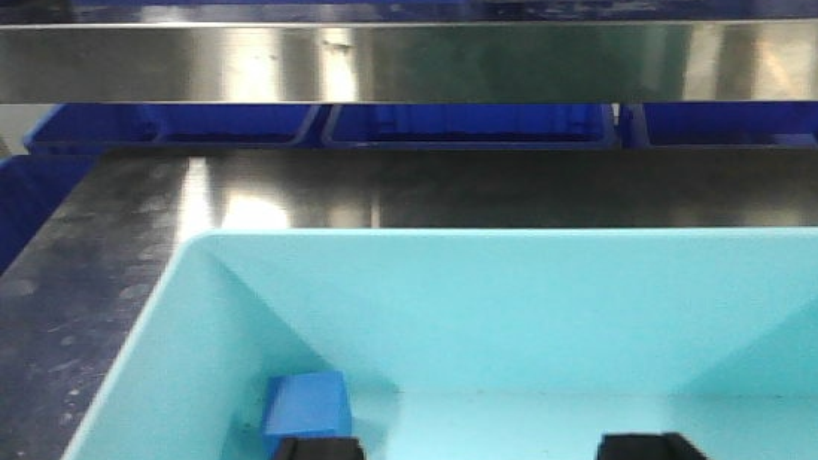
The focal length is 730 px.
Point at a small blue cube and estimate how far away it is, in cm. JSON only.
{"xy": [309, 407], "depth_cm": 33.4}
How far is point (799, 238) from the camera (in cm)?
31.7
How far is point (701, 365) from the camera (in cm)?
36.6
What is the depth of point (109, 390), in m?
0.263
